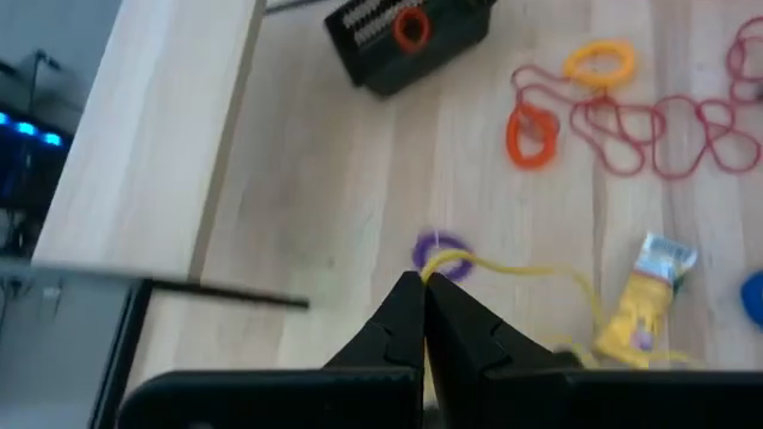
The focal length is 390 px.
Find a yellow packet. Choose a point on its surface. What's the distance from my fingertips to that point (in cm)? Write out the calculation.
Where the fingertips would meet: pixel (420, 286), depth ≈ 11.0 cm
Yellow packet: pixel (626, 340), depth ≈ 26.6 cm
Ahead = object depth − fingertip depth = 26.6 − 11.0 = 15.6 cm
Right of the fingertips ≈ 15.8 cm
Down from the fingertips ≈ 6.6 cm
Distance = √(ahead² + right² + down²) = √(15.6² + 15.8² + 6.6²) = 23.2 cm
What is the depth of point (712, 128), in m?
0.303
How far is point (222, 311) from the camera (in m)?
0.432
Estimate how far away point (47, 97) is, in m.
2.429
